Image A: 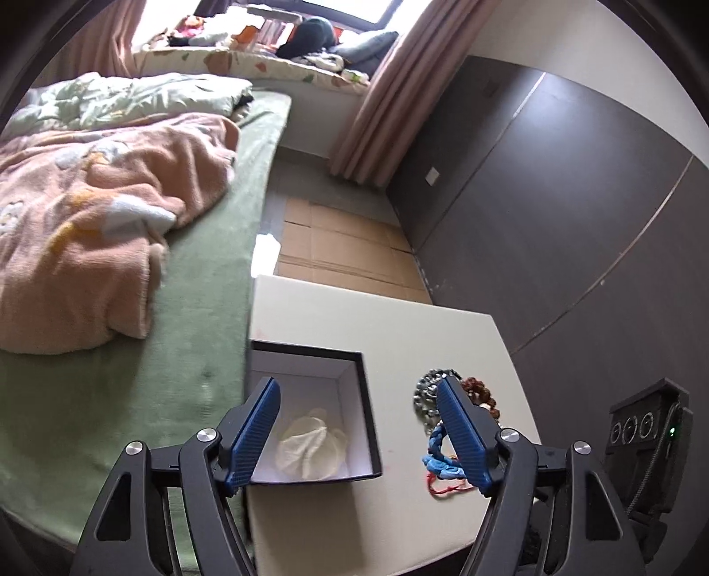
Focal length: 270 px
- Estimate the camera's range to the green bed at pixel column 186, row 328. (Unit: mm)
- In this image, the depth of the green bed at pixel column 186, row 328 is roughly 243 millimeters.
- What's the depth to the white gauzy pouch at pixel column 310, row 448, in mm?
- The estimated depth of the white gauzy pouch at pixel column 310, row 448 from the camera is 203 millimeters.
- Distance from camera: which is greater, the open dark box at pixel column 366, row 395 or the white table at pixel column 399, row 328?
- Comparing how far the open dark box at pixel column 366, row 395 and the white table at pixel column 399, row 328 are from the camera, the farther is the white table.
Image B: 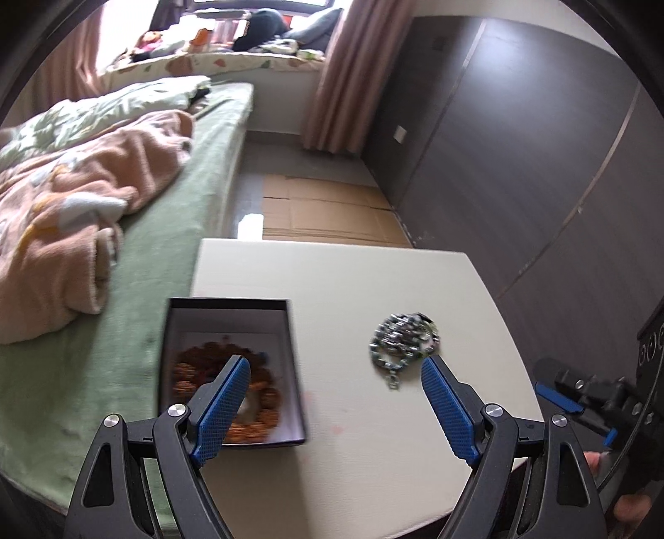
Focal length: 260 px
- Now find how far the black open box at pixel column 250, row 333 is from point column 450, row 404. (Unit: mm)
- The actual distance between point column 450, row 404 and the black open box at pixel column 250, row 333 is close to 181 millimeters.
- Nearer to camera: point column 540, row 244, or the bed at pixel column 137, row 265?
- Comparing how far point column 540, row 244 and the bed at pixel column 137, row 265 are from the camera, the nearer is the bed at pixel column 137, row 265.
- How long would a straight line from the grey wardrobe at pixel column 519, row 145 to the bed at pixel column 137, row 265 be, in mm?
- Measured point to point, the grey wardrobe at pixel column 519, row 145 and the bed at pixel column 137, row 265 are 969 millimeters apart.
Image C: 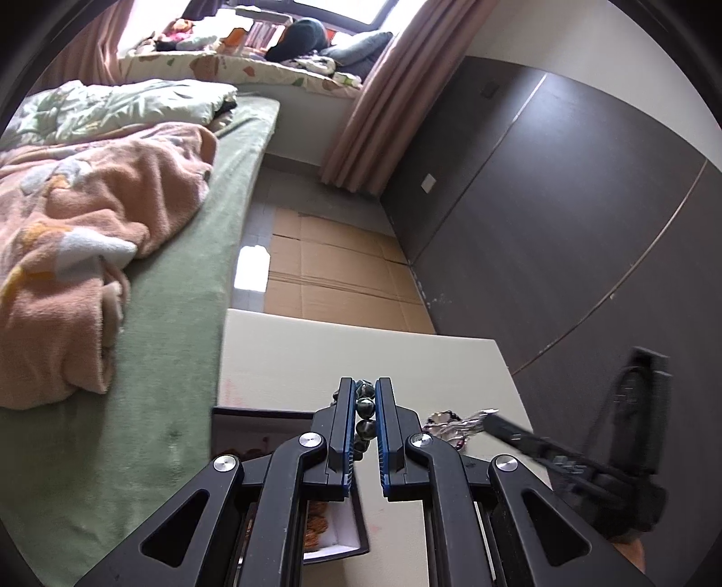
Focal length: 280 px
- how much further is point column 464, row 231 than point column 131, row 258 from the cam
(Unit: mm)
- The depth offset of point column 464, row 231 relative to point column 131, row 258 is 816 millimeters.
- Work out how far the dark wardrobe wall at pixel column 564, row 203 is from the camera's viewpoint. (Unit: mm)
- The z-distance from the camera to the dark wardrobe wall at pixel column 564, row 203 is 634 millimeters.
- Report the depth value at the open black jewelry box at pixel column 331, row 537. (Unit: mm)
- From where the picture was taken, the open black jewelry box at pixel column 331, row 537 is about 176 millimeters away.
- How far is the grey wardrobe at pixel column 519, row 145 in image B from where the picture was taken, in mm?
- The camera depth at the grey wardrobe at pixel column 519, row 145 in image B is 547 millimeters.
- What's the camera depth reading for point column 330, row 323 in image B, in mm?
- Measured from the camera, point column 330, row 323 in image B is 273 millimeters away.
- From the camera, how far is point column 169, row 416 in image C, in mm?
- Point column 169, row 416 in image C appears at a camera distance of 186 millimeters.
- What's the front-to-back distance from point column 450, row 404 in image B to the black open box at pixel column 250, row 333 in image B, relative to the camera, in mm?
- The black open box at pixel column 250, row 333 in image B sits deeper in the scene than point column 450, row 404 in image B, by 138 millimeters.
